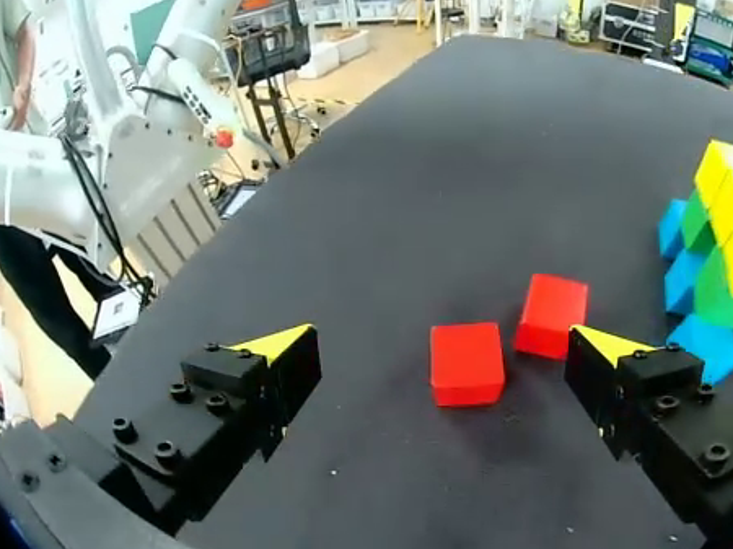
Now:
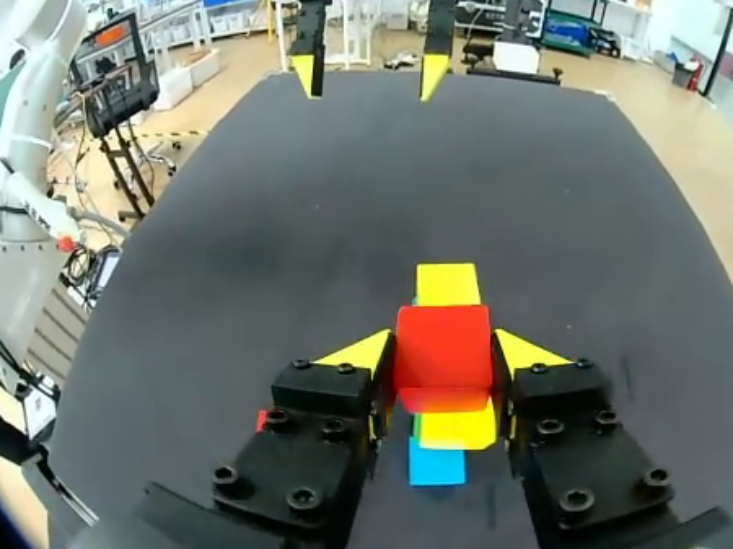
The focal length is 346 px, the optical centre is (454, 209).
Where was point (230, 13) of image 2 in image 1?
[377, 1]
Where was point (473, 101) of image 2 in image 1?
[665, 84]
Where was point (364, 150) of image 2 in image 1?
[582, 99]
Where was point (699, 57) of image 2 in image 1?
out of view
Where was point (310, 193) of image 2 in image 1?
[540, 120]
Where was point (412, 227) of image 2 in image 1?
[643, 162]
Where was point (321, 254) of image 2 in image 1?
[563, 166]
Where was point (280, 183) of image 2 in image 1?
[506, 108]
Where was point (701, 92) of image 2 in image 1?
out of view
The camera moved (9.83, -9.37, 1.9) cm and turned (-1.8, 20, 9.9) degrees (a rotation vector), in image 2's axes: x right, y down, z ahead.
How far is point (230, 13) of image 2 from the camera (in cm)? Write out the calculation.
Match in image 1: (377, 1)
Lens distortion: too large to triangulate
Depth ≈ 321.2 cm
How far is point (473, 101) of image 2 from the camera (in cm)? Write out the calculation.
Match in image 1: (665, 84)
Lens distortion: too large to triangulate
Depth ≈ 51.8 cm
